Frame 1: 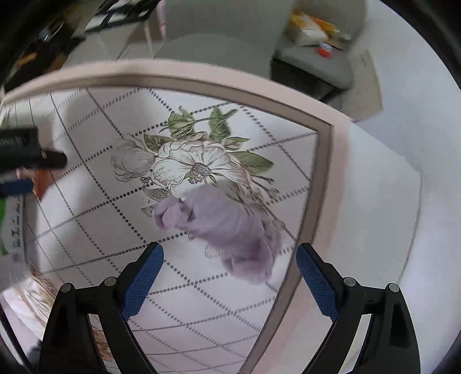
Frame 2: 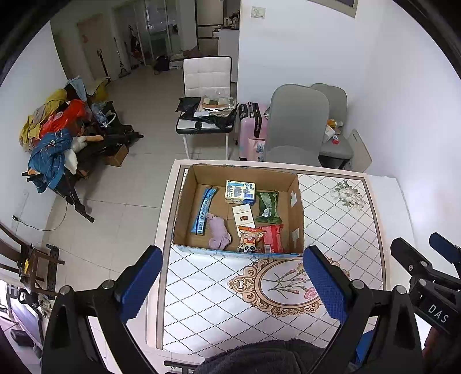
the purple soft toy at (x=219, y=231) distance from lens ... 19.7 in
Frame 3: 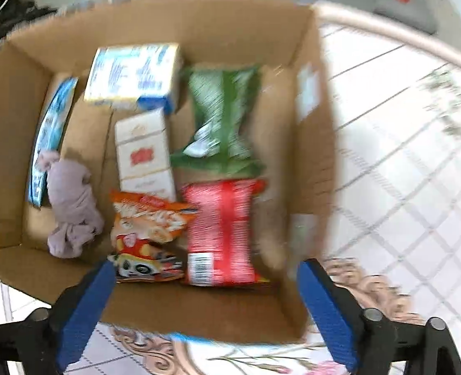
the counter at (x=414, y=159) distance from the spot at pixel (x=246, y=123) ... 8.7 in
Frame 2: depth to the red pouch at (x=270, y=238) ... 19.6 in
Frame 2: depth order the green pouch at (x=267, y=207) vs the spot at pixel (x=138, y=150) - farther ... The spot at pixel (x=138, y=150)
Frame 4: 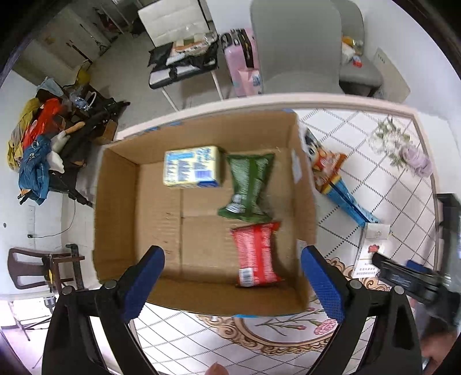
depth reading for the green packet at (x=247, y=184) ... 10.1 in
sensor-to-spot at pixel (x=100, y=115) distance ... 45.5 in
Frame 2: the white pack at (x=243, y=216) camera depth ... 21.7 in
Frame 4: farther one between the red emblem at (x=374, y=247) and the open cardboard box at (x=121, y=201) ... The open cardboard box
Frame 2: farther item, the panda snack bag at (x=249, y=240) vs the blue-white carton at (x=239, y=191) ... The blue-white carton
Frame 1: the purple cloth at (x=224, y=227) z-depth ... 5.5 in
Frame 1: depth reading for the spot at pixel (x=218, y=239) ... 5.6 in
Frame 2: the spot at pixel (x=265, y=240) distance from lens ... 19.5 in
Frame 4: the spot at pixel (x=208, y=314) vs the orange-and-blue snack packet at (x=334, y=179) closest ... The spot at pixel (x=208, y=314)
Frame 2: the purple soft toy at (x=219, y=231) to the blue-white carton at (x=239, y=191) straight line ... 5.7 in
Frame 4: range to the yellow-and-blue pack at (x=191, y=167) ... 11.2 in
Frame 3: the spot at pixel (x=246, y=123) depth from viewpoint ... 10.1 in
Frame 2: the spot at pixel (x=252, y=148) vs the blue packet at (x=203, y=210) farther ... The spot at pixel (x=252, y=148)
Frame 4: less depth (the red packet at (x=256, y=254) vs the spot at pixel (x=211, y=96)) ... The red packet at (x=256, y=254)
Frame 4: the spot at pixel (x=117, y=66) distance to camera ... 66.6 in
